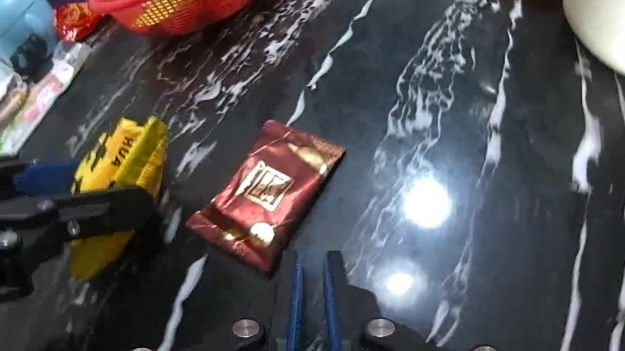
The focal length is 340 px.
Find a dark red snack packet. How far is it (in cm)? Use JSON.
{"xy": [254, 214], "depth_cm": 13.9}
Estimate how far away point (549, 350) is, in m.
0.092
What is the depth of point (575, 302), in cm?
9.8
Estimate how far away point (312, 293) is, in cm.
12.5
